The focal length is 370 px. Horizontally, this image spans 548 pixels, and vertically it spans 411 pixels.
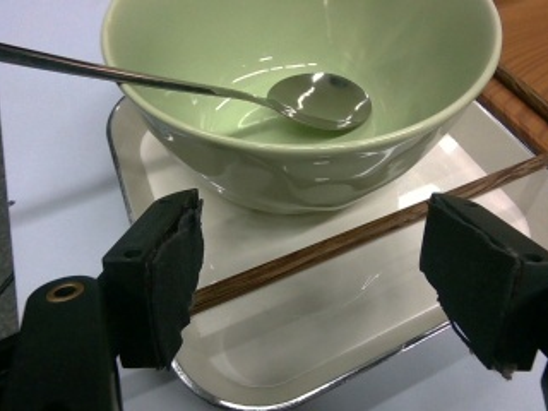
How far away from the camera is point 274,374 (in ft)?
0.386

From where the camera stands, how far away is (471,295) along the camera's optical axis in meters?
0.077

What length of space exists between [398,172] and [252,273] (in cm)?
5.3

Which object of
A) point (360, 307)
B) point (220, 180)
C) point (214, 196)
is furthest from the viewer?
point (214, 196)

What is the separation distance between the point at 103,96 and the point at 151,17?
78 millimetres

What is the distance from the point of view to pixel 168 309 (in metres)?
0.074

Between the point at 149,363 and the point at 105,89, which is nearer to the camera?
the point at 149,363

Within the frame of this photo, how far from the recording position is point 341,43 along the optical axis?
170mm

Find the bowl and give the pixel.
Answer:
(302, 161)

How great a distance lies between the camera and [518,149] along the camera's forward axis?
0.146 meters

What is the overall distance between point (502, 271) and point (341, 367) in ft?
0.203

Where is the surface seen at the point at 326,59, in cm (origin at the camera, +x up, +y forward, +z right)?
(7.0, 17.5, 2.5)

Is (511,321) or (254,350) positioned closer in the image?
(511,321)

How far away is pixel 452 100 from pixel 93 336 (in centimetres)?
11.5

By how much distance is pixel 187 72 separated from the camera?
0.498 ft

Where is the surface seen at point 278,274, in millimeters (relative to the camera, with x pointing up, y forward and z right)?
(-21, 114, 1)

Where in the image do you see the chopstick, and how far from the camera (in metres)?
[394,220], 0.122 metres

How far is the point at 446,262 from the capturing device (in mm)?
85

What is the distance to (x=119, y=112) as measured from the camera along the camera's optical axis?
0.163m
